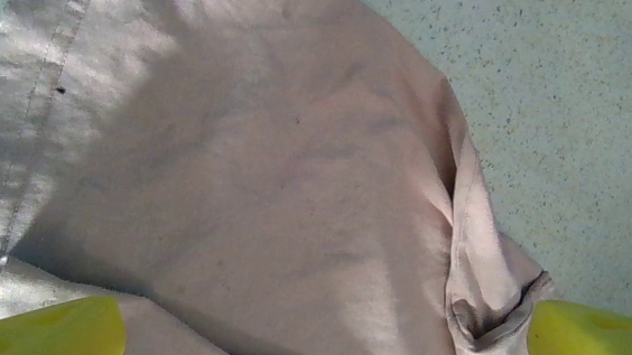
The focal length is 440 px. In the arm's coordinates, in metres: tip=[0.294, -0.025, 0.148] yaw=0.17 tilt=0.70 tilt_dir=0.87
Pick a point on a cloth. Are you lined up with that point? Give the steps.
Cloth: pixel (202, 136)
Where the gripper would land if lowered straight down: (171, 221)
Gap right in the picture: about 0.015 m
Gap up in the picture: about 0.041 m
Picture right, in the arm's axes = (cos(yaw), sin(yaw)) = (cos(0.17), sin(0.17)) = (0.986, 0.169)
Picture up, in the arm's axes = (-sin(yaw), cos(yaw)) = (-0.169, 0.986)
Move = gap right * picture right + gap up * picture up = 0.015 * (0.986, 0.169) + 0.041 * (-0.169, 0.986) = (0.008, 0.043) m
Goal = tip + move = (0.294, -0.025) + (0.008, 0.043) = (0.302, 0.018) m
Distance to move = sqrt(0.008^2 + 0.043^2) = 0.044 m
Lined up (within 0.02 m)? 0.044 >= 0.02, so no
